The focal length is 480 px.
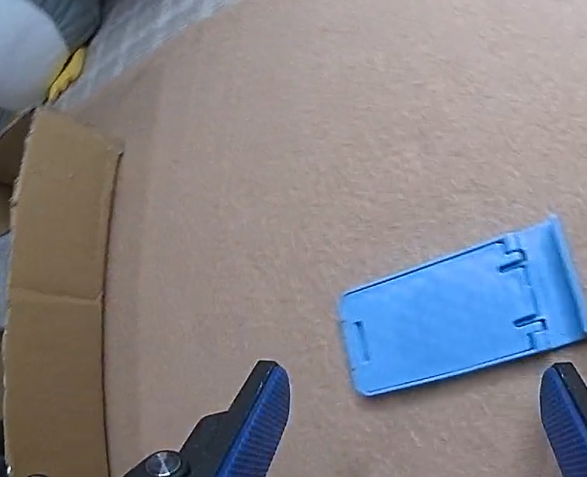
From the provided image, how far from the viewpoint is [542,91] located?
136mm

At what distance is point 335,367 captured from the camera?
0.536ft

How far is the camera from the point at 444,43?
163mm

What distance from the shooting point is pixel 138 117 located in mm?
286

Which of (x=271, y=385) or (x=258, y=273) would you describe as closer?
(x=271, y=385)

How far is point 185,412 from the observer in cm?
20.7

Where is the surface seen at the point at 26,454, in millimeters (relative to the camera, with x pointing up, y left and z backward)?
(-103, 141, -198)

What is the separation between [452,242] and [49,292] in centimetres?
20.2

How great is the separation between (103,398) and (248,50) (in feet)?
0.667

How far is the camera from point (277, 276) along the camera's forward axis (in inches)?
7.37

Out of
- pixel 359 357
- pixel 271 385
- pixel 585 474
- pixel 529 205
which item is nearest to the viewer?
pixel 585 474

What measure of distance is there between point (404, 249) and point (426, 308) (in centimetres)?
2.3

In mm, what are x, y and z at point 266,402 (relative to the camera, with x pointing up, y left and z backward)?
(-36, 7, -102)

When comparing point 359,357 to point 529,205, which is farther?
point 359,357

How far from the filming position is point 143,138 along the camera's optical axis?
27.5 centimetres

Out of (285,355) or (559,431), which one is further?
(285,355)

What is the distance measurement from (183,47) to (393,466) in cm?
25.1

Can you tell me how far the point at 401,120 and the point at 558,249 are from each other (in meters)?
0.075

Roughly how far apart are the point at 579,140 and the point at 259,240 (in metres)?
0.127

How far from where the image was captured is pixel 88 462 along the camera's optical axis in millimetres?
227

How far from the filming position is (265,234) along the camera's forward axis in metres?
0.195

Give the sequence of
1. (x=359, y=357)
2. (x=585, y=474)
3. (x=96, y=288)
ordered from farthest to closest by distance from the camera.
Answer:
(x=96, y=288) → (x=359, y=357) → (x=585, y=474)

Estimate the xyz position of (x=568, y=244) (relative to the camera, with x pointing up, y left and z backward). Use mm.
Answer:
(-2, -79, -122)
